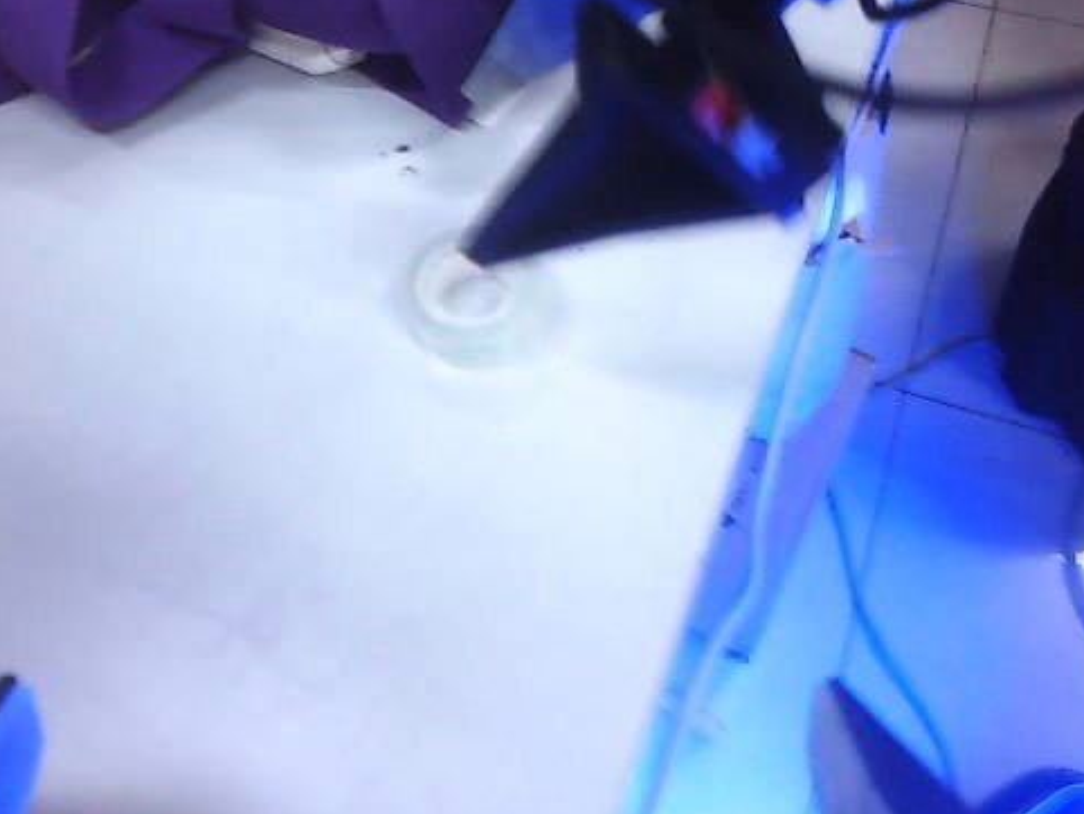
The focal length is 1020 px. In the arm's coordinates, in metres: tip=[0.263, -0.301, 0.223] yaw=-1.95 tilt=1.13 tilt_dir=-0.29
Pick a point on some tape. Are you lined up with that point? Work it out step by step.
Tape: pixel (486, 300)
Where the gripper would land, going straight down: below the picture
Offset right in the picture ~ -0.036 m
Offset up in the picture ~ 0.174 m
Picture right, in the arm's axes = (cos(yaw), sin(yaw)) = (cos(-1.95), sin(-1.95)) = (-0.370, -0.929)
Picture up, in the arm's axes = (-sin(yaw), cos(yaw)) = (0.929, -0.370)
Move = offset right * picture right + offset up * picture up = -0.036 * (-0.370, -0.929) + 0.174 * (0.929, -0.370) = (0.175, -0.031) m
New position = tip + move = (0.263, -0.301) + (0.175, -0.031) = (0.438, -0.332) m
Distance to move = sqrt(0.175**2 + (-0.031)**2) = 0.178 m
Lined up (within 0.02 m)? 0.178 >= 0.02, so no
